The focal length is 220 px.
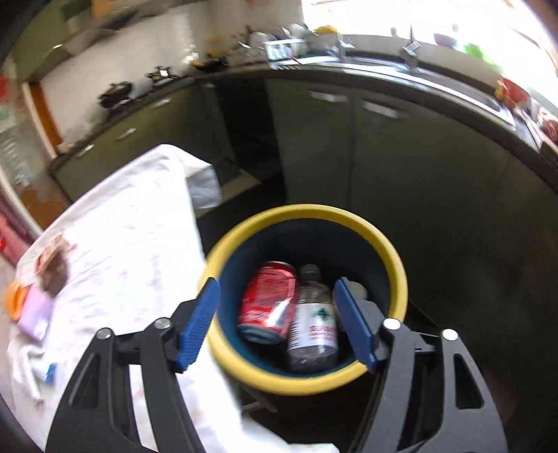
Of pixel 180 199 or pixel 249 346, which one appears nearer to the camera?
pixel 249 346

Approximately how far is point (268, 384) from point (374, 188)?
22.85 inches

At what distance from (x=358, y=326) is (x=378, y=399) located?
4.0cm

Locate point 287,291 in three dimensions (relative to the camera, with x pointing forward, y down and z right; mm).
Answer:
(283, 86, 15)

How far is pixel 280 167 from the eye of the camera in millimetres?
1003

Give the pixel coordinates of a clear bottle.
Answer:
[312,324]

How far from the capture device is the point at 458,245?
395 millimetres

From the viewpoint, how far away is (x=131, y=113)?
1054 mm

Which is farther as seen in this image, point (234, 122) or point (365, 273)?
point (234, 122)

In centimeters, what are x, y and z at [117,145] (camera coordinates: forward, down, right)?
(110.4, -57.9, -111.0)

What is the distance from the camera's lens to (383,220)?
618 millimetres

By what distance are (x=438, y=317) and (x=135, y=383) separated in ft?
2.854

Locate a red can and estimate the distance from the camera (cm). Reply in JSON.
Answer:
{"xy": [269, 303], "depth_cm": 27.0}

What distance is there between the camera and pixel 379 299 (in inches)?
9.11

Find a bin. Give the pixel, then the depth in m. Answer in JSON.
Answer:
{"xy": [398, 275], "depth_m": 0.198}

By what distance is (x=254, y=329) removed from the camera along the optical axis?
9.58 inches

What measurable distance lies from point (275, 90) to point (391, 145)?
0.478m

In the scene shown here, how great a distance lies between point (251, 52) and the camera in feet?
3.099

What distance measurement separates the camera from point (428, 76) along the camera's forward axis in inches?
18.10

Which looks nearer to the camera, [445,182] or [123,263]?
[123,263]
